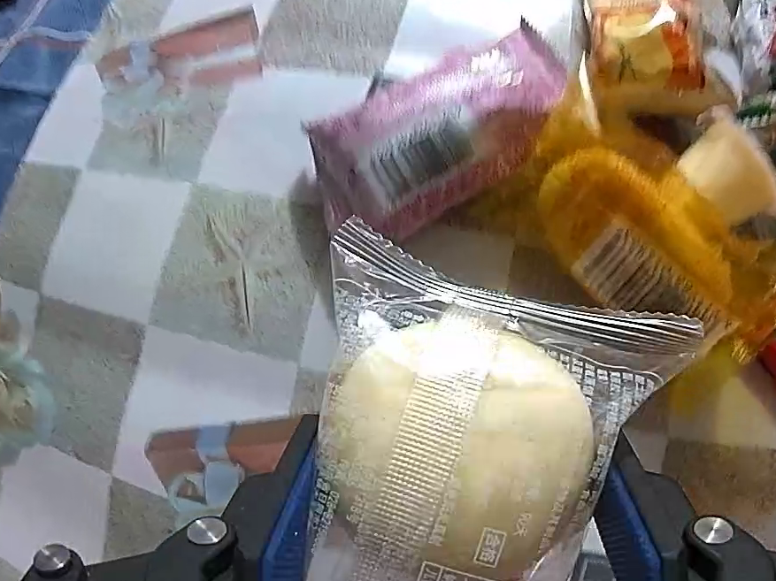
Must the yellow bun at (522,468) go left or right to be in the horizontal centre of the picture? Left.
width of the yellow bun less than 2.1 centimetres? No.
